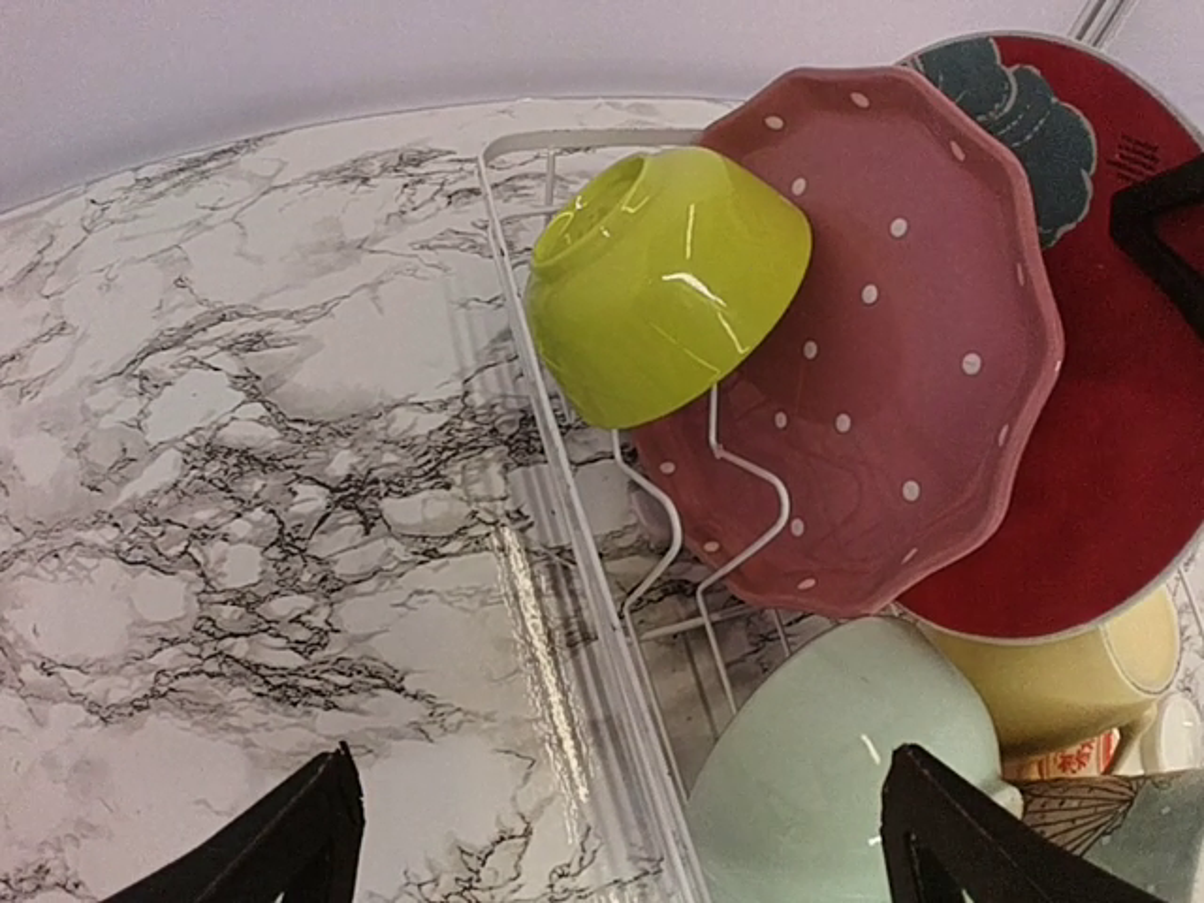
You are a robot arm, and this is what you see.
Q1. If you guide a person sharing the camera's view toward the yellow mug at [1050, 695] by clock directions, with 12 straight ahead, is it closer to 9 o'clock or 3 o'clock?
A1. 3 o'clock

Q2. Were the photo reflected across its vertical midline, where would the yellow mug end up, left or right?
A2. left

